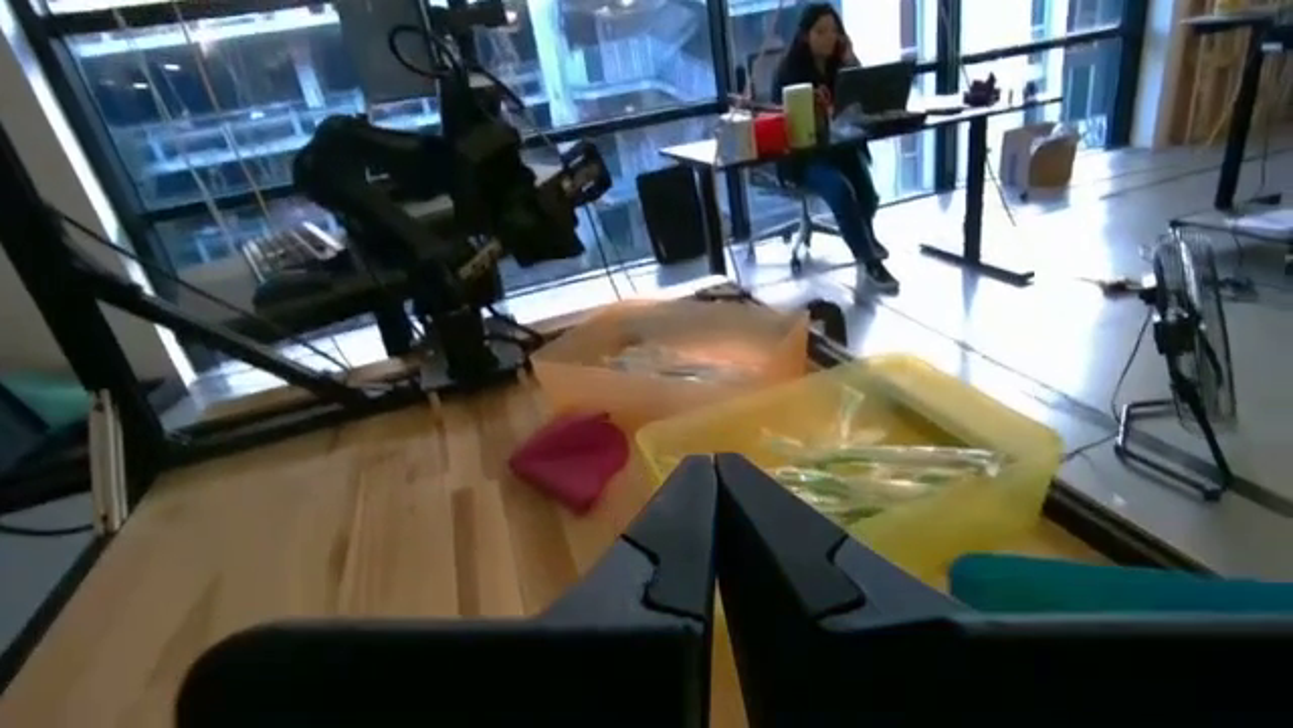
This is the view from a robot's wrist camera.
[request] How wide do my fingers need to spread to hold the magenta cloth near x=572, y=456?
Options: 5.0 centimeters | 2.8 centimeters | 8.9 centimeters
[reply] 8.9 centimeters
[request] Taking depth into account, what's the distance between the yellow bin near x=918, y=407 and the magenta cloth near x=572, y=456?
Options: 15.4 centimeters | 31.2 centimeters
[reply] 31.2 centimeters
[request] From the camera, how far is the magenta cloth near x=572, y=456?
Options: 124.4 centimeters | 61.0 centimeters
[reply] 61.0 centimeters
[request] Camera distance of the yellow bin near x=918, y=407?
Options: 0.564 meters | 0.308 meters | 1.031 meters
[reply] 0.564 meters
